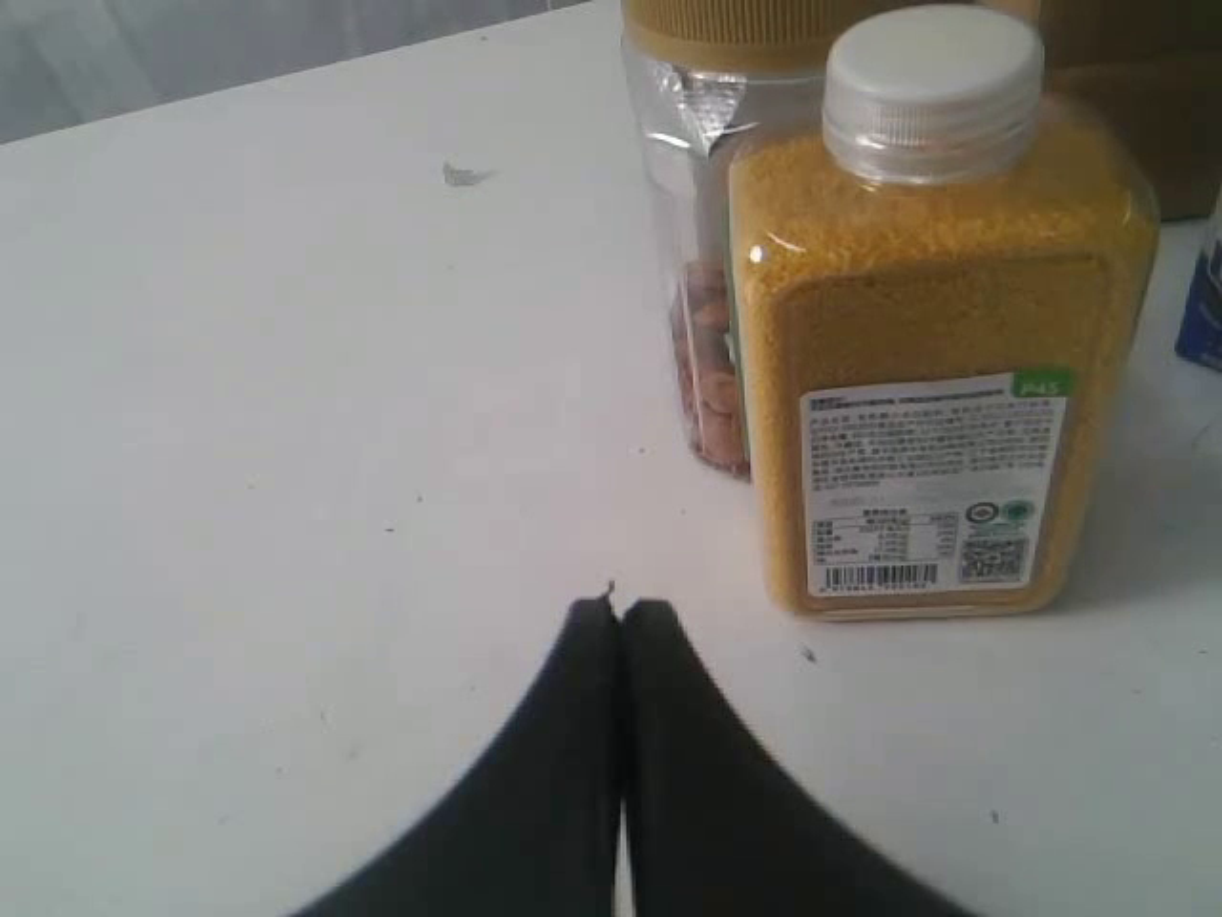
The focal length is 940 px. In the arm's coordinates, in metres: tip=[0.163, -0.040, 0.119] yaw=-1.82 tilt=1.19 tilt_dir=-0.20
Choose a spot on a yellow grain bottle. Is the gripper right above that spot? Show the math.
Yellow grain bottle: at (936, 342)
Spot straight below the gripper: below the picture
Gap right in the picture ≈ 0.063 m
Gap up in the picture ≈ 0.088 m
Picture right, in the arm's axes = (cos(yaw), sin(yaw)) = (cos(-1.82), sin(-1.82)) = (-0.247, -0.969)
Picture up, in the arm's axes = (-sin(yaw), cos(yaw)) = (0.969, -0.247)
Move = gap right × picture right + gap up × picture up = 0.063 × (-0.247, -0.969) + 0.088 × (0.969, -0.247) = (0.070, -0.083) m
Target = tip + move = (0.163, -0.040) + (0.070, -0.083) = (0.233, -0.123) m
Distance to move = √(0.070² + (-0.083)²) = 0.109 m
Lined up (within 0.02 m)? 0.109 ≥ 0.02, so no
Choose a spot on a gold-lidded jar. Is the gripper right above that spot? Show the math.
Gold-lidded jar: at (695, 289)
Spot straight below the gripper: below the picture
Gap right in the picture ≈ 0.016 m
Gap up in the picture ≈ 0.157 m
Picture right, in the arm's axes = (cos(yaw), sin(yaw)) = (cos(-1.82), sin(-1.82)) = (-0.247, -0.969)
Picture up, in the arm's axes = (-sin(yaw), cos(yaw)) = (0.969, -0.247)
Move = gap right × picture right + gap up × picture up = 0.016 × (-0.247, -0.969) + 0.157 × (0.969, -0.247) = (0.148, -0.054) m
Target = tip + move = (0.163, -0.040) + (0.148, -0.054) = (0.311, -0.094) m
Distance to move = √(0.148² + (-0.054)²) = 0.158 m
Lined up (within 0.02 m)? 0.158 ≥ 0.02, so no
